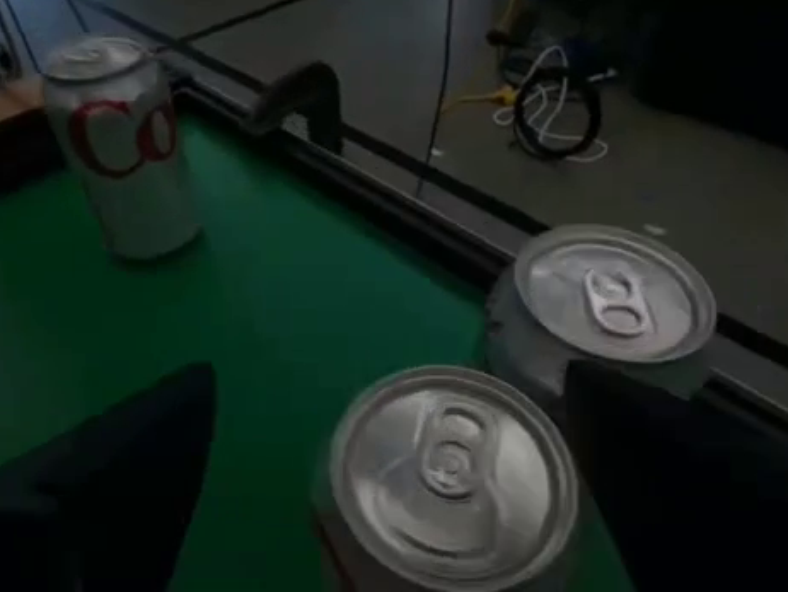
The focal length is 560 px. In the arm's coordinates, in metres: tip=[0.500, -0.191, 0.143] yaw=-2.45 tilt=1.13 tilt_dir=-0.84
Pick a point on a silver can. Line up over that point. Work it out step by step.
Silver can: pixel (456, 478)
Where the gripper would land: (379, 449)
Error right in the picture ~ 0.016 m
Error up in the picture ~ -0.008 m
Picture right, in the arm's axes = (cos(yaw), sin(yaw)) = (cos(-2.45), sin(-2.45)) = (-0.770, -0.638)
Picture up, in the arm's axes = (-sin(yaw), cos(yaw)) = (0.638, -0.770)
Move = error right * picture right + error up * picture up = 0.016 * (-0.770, -0.638) + (-0.008) * (0.638, -0.770) = (-0.017, -0.004) m
Target = tip + move = (0.500, -0.191) + (-0.017, -0.004) = (0.483, -0.195) m
Distance to move = sqrt((-0.017)**2 + (-0.004)**2) = 0.017 m
Already lined up (within 0.02 m)? 0.017 < 0.02, so yes
